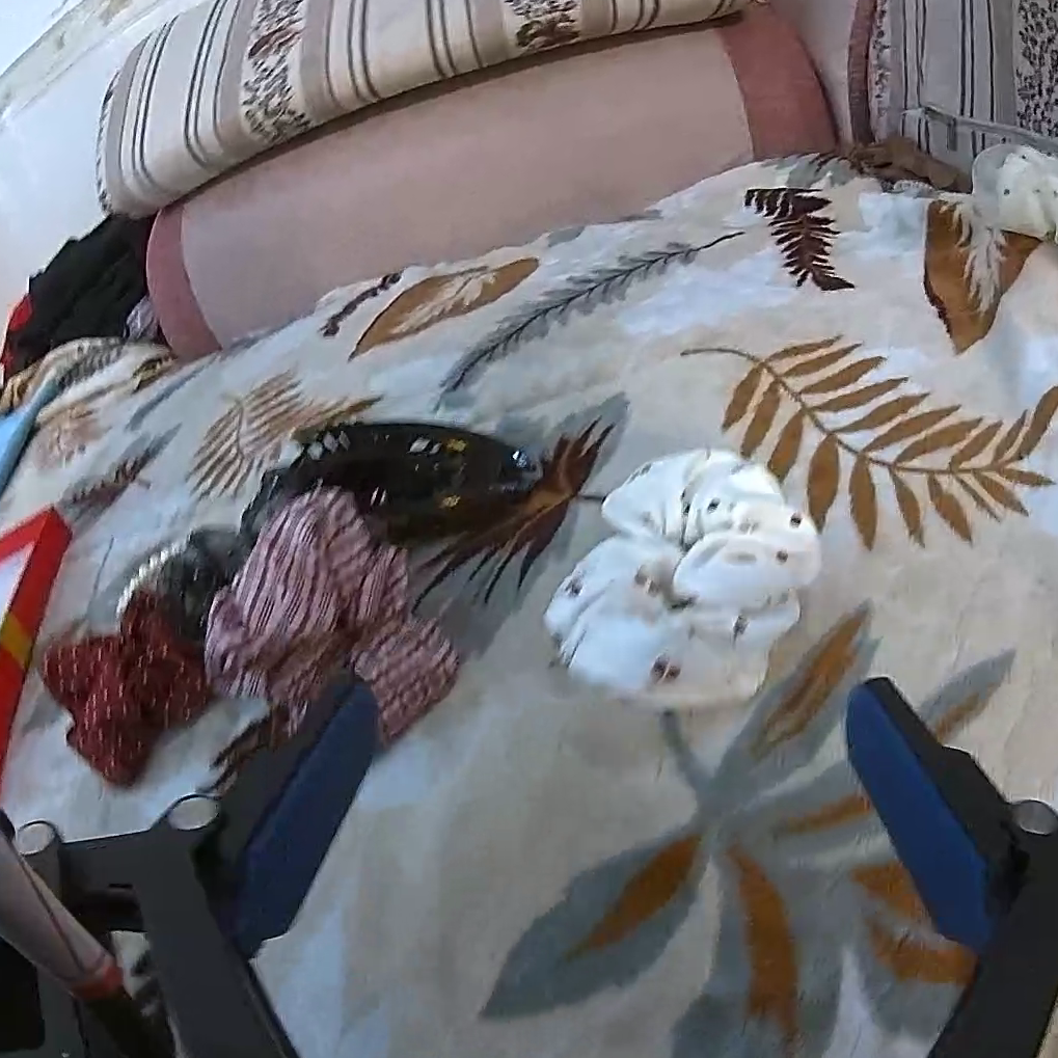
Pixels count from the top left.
- The white scrunchie seen at (696,577) and the purple scrunchie seen at (332,608): distance?
- Around 11.2 cm.
- How wide is the white scrunchie seen at (696,577), so I know how far to open the claw?
- 6.3 cm
- how far away is the purple scrunchie seen at (332,608) from the camera in this shot
- It's about 18.4 cm away.
